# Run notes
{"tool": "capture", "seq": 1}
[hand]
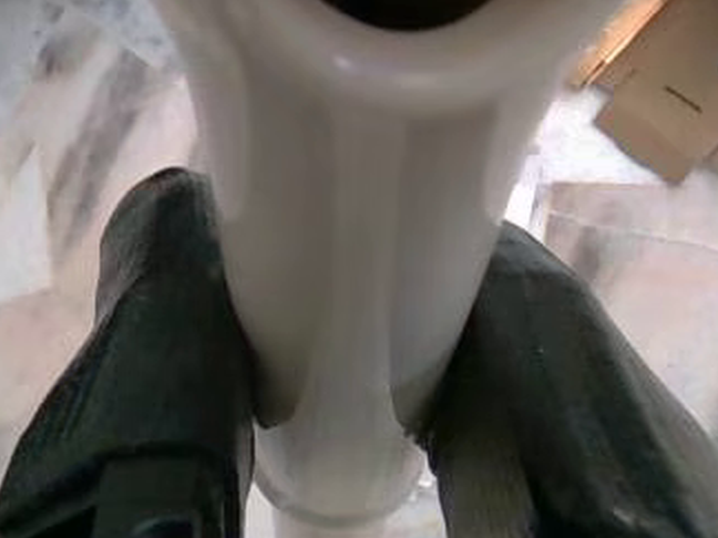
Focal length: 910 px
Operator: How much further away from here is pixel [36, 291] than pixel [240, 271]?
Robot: ~103.9 centimeters
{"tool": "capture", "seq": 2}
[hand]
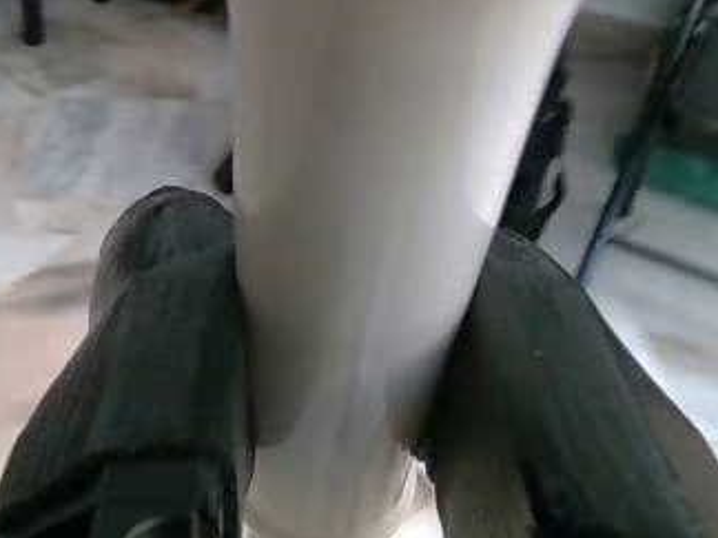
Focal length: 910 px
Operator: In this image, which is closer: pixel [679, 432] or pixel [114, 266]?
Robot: pixel [679, 432]
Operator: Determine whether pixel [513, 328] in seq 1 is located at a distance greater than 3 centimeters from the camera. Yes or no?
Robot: yes
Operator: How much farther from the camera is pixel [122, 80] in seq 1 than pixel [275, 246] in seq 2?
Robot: 103.9 centimeters
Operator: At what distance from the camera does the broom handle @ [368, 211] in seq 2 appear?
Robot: ~6.5 centimeters
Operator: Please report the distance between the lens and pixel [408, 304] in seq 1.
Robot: ~6.7 centimeters
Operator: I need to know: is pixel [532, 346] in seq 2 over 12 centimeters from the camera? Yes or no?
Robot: no
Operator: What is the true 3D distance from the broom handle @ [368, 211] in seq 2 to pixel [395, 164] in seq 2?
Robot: ~0.5 centimeters
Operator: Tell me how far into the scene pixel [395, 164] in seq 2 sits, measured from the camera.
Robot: ~6.2 centimeters
